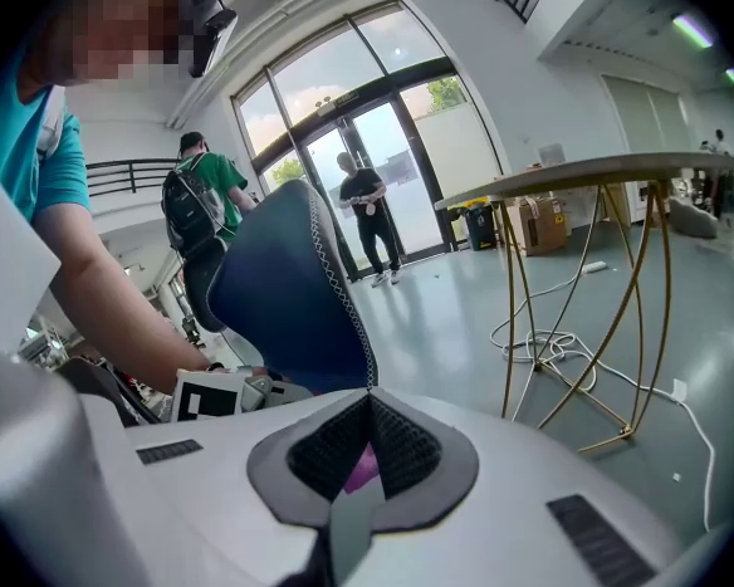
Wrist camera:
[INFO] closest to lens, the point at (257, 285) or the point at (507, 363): the point at (257, 285)
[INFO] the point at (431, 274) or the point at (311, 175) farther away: the point at (311, 175)
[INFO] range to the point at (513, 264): 1.41 metres
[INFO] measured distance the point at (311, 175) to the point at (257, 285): 2.87 metres
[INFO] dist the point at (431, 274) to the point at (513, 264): 0.83 metres
